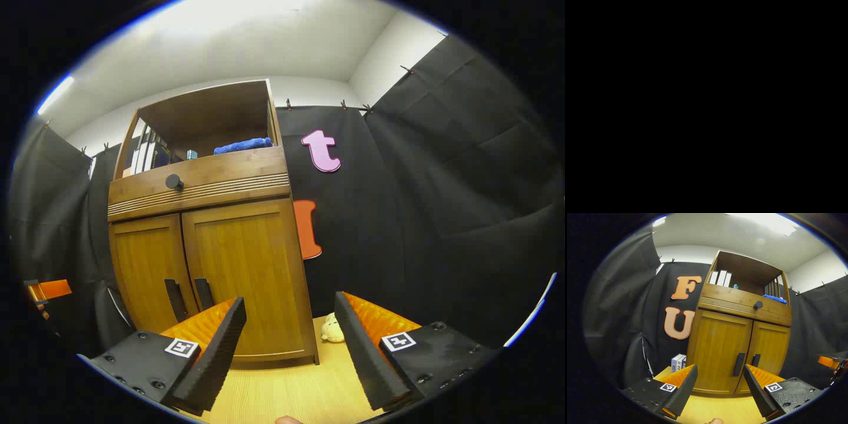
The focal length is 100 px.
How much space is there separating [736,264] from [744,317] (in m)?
0.607

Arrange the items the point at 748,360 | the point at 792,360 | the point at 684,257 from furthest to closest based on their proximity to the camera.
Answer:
the point at 684,257 > the point at 792,360 > the point at 748,360

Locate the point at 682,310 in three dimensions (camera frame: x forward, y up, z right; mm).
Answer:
(856, 82, -237)

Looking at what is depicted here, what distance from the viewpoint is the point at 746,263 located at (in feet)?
2.065

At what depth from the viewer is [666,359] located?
857 mm

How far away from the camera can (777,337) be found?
39.5cm

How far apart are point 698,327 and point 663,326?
0.598 metres

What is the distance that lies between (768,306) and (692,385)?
0.510 metres

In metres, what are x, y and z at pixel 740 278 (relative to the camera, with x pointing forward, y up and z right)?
(0.860, 0.480, 0.332)

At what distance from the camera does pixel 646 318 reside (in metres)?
0.794

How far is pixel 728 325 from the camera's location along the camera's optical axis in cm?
41.6

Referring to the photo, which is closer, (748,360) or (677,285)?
(748,360)

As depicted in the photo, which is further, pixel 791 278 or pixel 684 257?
pixel 791 278

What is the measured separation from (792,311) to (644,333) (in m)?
1.682

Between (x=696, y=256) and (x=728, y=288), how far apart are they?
3.937 feet

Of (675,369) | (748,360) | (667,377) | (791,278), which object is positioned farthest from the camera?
(791,278)

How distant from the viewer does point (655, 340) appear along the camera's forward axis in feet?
2.811

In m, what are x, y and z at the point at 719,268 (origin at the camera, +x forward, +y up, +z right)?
(0.783, 0.558, 0.099)

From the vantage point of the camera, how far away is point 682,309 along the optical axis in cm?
85.6

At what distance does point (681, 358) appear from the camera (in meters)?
0.576

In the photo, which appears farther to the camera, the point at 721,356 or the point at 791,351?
the point at 791,351

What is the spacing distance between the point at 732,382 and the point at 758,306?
1.532ft

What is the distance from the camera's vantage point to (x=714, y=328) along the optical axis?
1.361 ft
